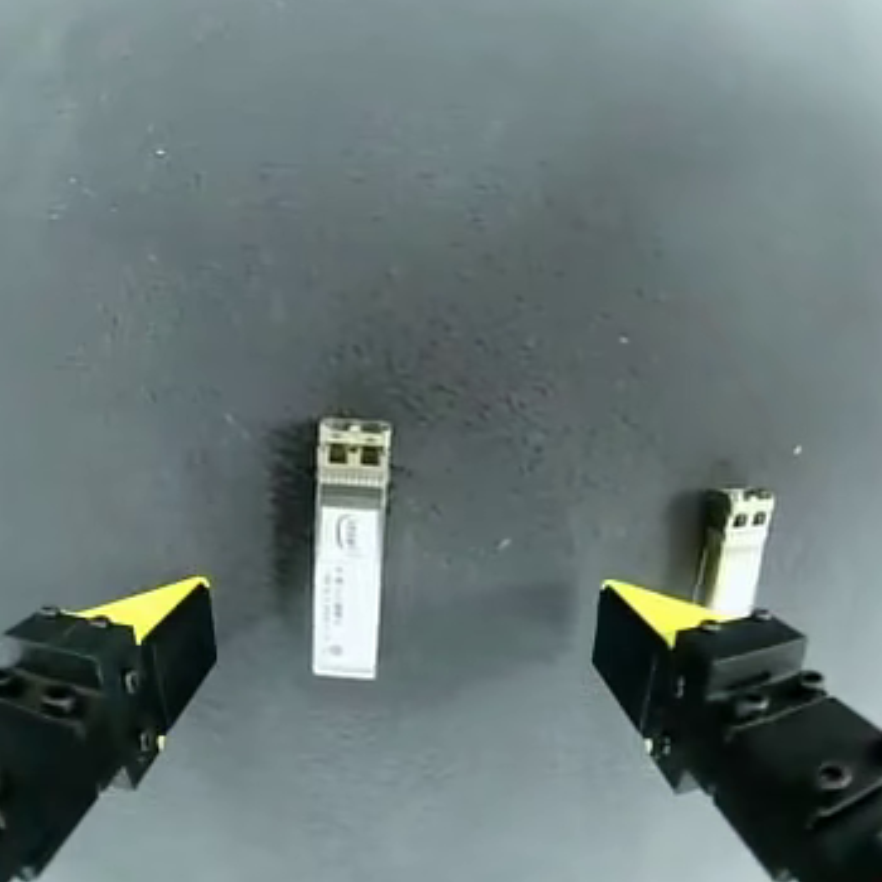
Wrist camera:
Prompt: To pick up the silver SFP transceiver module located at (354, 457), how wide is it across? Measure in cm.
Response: Something like 1.3 cm.

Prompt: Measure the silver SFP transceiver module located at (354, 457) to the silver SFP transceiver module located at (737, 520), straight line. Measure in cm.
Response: They're about 9.2 cm apart.

